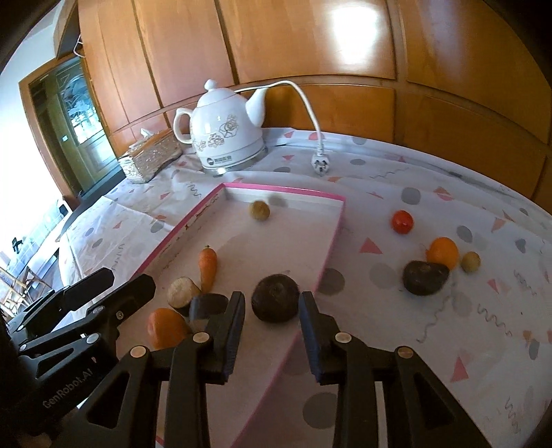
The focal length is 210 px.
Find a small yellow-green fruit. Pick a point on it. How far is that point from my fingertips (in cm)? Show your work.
Where the fingertips would meet: at (272, 298), depth ≈ 12.9 cm
Small yellow-green fruit: at (259, 210), depth ≈ 26.6 cm
Ahead = object depth - fingertip depth = 26.6 - 12.9 = 13.7 cm
Right of the fingertips ≈ -1.5 cm
Down from the fingertips ≈ -7.3 cm
Straight-line distance = √(ahead² + right² + down²) = √(13.7² + (-1.5)² + (-7.3)²) = 15.6 cm
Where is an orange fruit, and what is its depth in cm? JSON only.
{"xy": [442, 253], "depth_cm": 16.2}
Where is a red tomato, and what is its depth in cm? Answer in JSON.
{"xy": [402, 221], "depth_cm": 21.4}
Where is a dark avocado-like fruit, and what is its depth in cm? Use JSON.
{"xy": [425, 277], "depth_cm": 15.2}
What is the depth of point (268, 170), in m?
0.38
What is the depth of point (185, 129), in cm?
63.5
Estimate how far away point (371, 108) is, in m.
0.33
